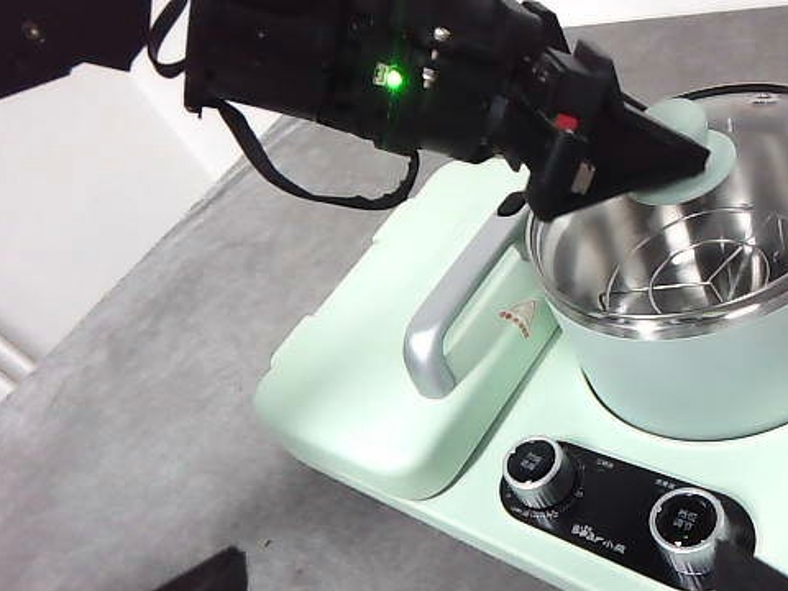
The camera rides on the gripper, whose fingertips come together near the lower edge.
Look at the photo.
1. Looking down from my wrist, is the steamer at pixel <729, 370> off to my left? Write 1 for yes and 0 for no.
0
2. On which side, left or right, of the fingers is the lid at pixel <778, 156>? Tell me briefly.
My answer: right.
3. How far forward, along the gripper's axis, is the steamer at pixel <729, 370> from the tips of the jaws? Tell me briefly.
Something like 19.8cm.
4. would 10cm of forward travel leave the gripper short of the lid at pixel <778, 156>
Write 1 for yes and 0 for no.
1
